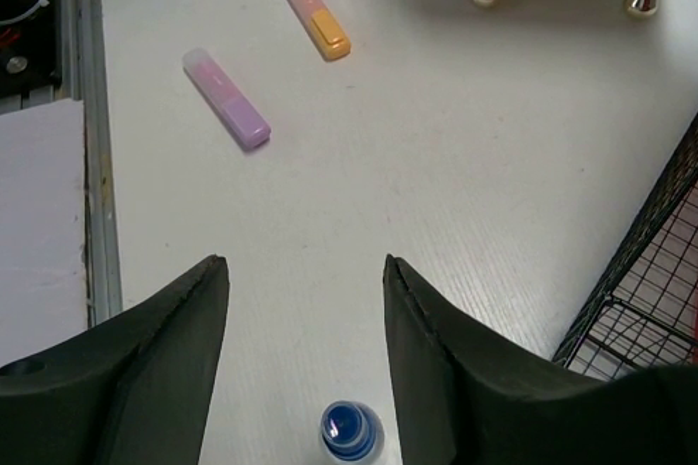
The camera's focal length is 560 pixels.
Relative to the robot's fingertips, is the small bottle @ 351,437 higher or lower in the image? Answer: The small bottle @ 351,437 is lower in the image.
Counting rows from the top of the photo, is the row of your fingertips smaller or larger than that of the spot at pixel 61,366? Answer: The row number is smaller for the fingertips.
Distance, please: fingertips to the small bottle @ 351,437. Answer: It measures 10.9 cm.
